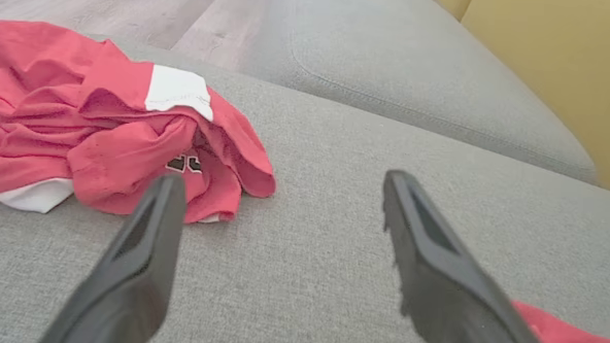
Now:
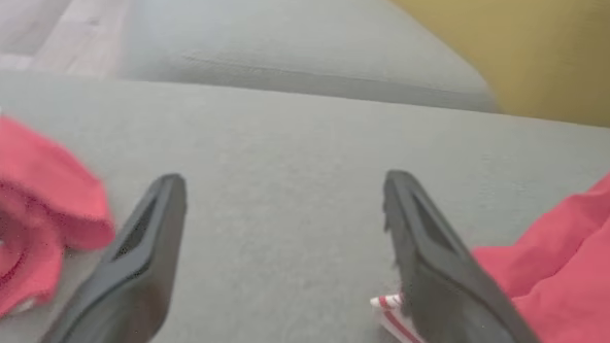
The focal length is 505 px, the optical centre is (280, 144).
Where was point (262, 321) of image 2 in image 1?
[380, 282]
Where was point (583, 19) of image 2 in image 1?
out of view
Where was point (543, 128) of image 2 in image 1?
out of view
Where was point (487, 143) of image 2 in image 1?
[587, 206]
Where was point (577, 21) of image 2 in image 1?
out of view
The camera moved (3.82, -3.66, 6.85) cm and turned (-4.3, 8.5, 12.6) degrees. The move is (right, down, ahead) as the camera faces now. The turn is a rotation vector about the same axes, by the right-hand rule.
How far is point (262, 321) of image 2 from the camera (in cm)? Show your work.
Match in image 1: (380, 282)
Lens distortion: small
Without the rotation = (380, 282) rotated by (4.3, -8.5, -12.6) degrees = (326, 224)
Parallax in y = 224 - 321 = -97 px
Pixels from centre = 224 - 144 = 80 px
Depth = (focal length * move down - pixels from centre * move ahead) / parallax = (505 * (-3.66) - 80 * 6.85) / (-97) = (-1848.3 - 548) / (-97) = -2396.3 / (-97) = 24.7 cm
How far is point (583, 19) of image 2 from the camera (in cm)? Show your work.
Match in image 1: out of view, so can't triangulate
Depth ~ 72.6 cm
